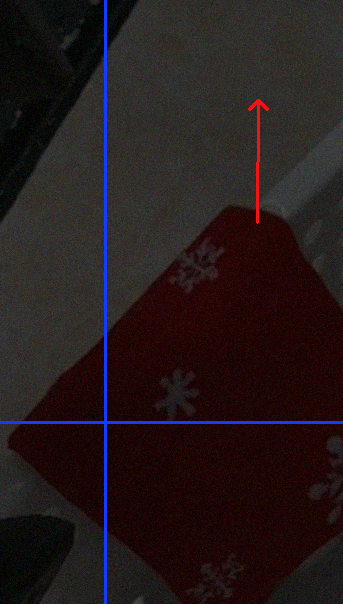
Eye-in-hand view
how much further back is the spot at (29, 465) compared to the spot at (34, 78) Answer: 0.033 meters
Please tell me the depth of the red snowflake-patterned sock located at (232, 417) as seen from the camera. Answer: 0.172 meters
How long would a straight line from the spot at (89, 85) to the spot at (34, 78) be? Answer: 0.229 meters
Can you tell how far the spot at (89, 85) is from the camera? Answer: 0.355 meters
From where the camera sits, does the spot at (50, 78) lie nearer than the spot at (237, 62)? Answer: yes
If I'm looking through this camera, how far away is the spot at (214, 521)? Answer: 0.171 meters
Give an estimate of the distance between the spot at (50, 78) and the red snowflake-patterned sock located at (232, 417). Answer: 0.083 meters
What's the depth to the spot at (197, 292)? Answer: 0.180 meters
